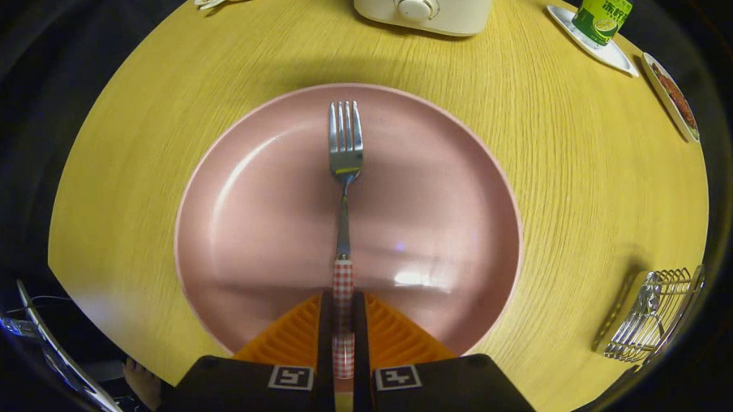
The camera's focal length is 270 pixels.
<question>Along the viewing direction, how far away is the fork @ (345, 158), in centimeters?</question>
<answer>16.3 centimeters</answer>
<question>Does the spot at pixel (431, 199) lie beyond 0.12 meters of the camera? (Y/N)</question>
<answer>Y</answer>
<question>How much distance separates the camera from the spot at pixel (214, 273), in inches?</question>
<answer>5.8 inches</answer>
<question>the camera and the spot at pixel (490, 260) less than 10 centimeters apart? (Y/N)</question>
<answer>N</answer>
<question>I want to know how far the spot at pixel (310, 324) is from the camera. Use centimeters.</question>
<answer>10.8 centimeters</answer>
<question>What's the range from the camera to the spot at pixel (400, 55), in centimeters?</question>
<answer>19.1 centimeters</answer>
